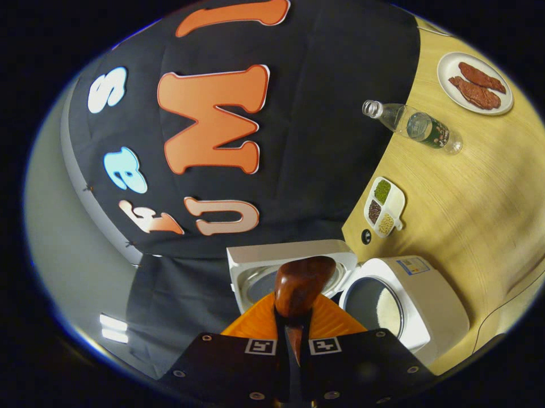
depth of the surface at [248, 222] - 785 mm
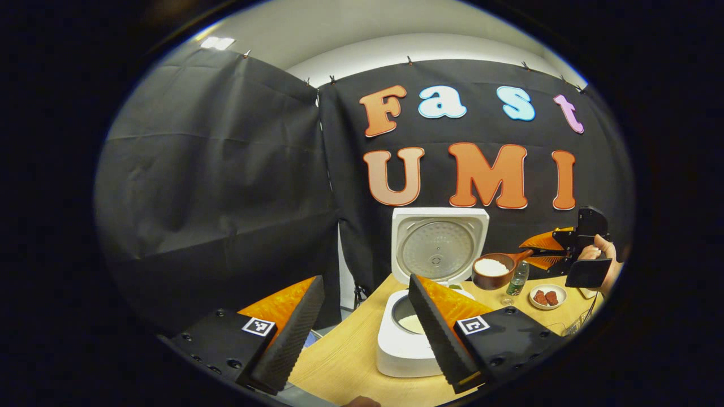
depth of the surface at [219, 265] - 470 mm
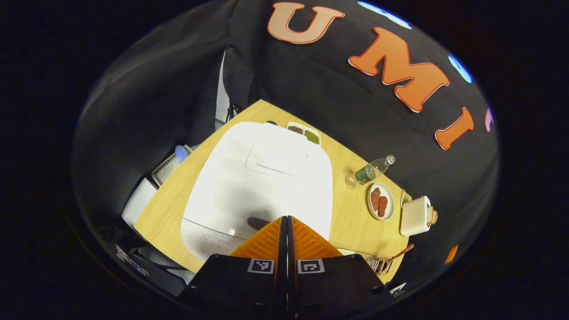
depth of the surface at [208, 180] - 192 mm
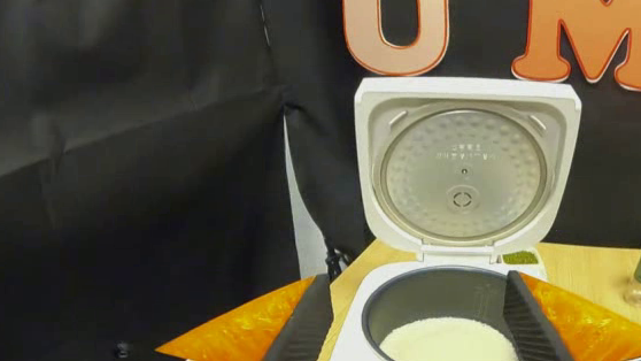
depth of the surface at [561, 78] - 579 mm
